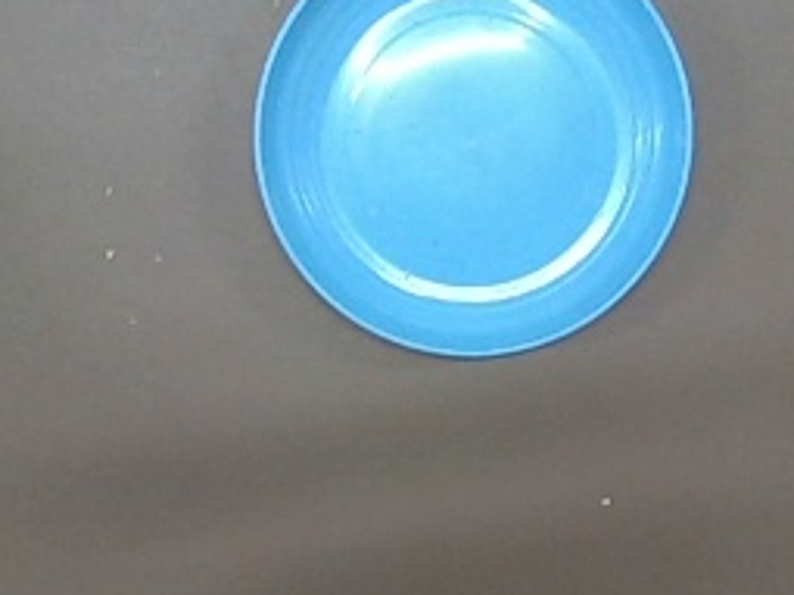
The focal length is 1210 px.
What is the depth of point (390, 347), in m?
0.584
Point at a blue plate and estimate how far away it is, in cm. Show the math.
Pixel: (474, 110)
Edge pixels: (256, 135), (689, 135)
Size in pixels = 689 - 256 = 433 px
True size ≈ 19.7 cm
Distance = focal length * true size / size in pixels = 1210 * 19.7 / 433 = 55.1 cm
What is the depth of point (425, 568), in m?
0.602
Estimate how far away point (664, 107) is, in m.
0.549
